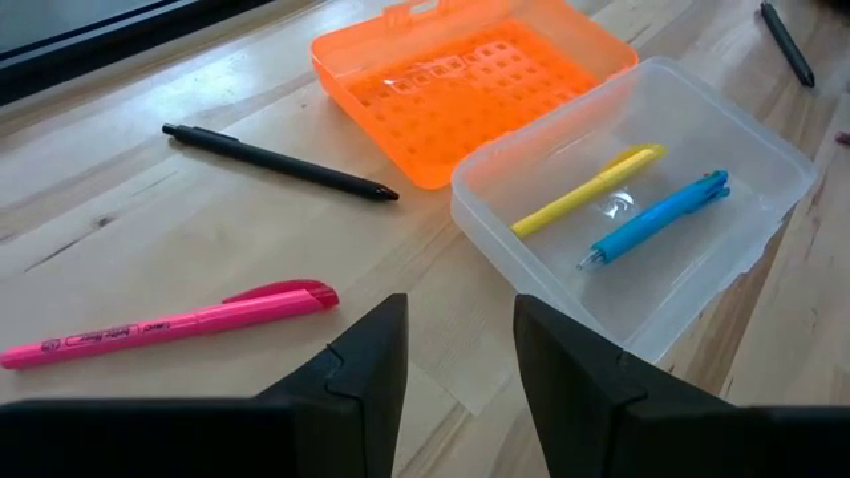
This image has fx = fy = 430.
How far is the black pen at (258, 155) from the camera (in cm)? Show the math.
Actual size ≈ 14.6 cm
Opposite edges: (162, 126), (397, 198)
Size in pixels = sqrt((397 - 162)^2 + (198 - 126)^2) = 246 px
Depth = focal length * actual size / size in pixels = 430 * 14.6 / 246 = 25.5 cm
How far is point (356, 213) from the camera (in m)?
0.246
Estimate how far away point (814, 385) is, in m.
0.228
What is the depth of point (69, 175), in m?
0.231
